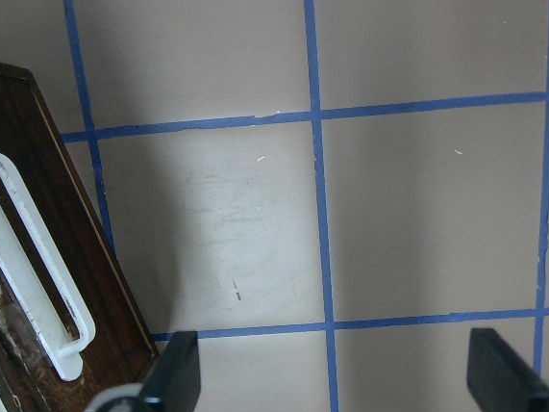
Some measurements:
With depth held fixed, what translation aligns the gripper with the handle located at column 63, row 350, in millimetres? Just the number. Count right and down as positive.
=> (-200, 94)
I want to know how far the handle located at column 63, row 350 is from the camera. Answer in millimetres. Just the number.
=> 349
